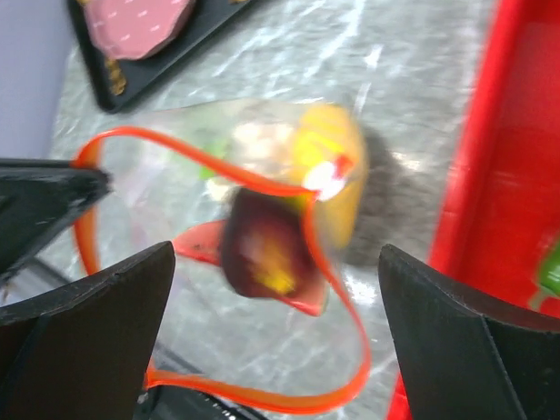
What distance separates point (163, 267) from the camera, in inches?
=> Roughly 5.5 in.
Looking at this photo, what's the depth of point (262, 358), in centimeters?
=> I'd say 41.9 cm.
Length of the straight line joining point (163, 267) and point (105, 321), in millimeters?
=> Approximately 43 mm.
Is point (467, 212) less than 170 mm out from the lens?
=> No.
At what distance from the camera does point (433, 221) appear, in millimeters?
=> About 333 mm.
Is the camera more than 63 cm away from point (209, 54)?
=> No.
